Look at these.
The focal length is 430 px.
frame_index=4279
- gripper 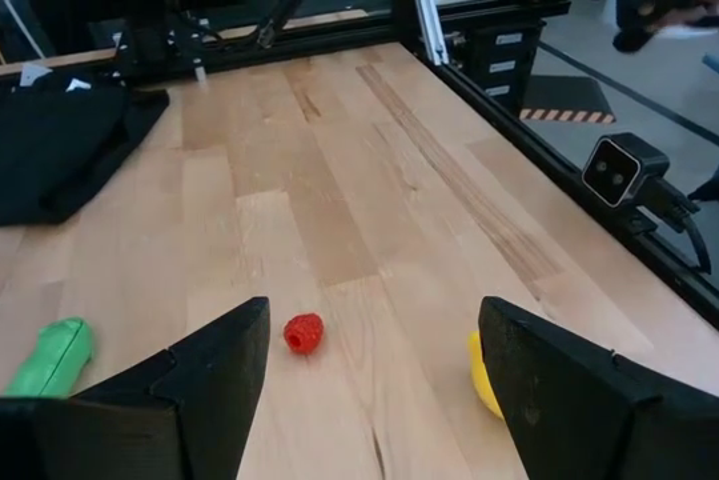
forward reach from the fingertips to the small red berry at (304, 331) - 135 mm
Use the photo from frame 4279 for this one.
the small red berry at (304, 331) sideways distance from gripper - left by 32 mm
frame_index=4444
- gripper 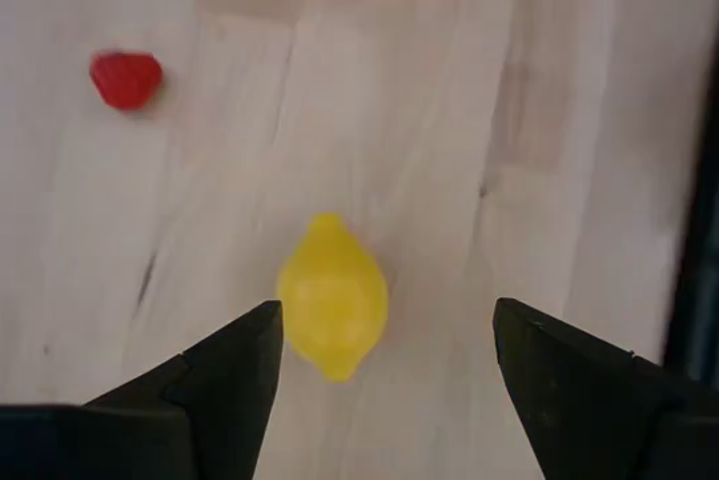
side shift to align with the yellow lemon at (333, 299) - left by 12 mm
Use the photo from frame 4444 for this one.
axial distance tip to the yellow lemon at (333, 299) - 37 mm
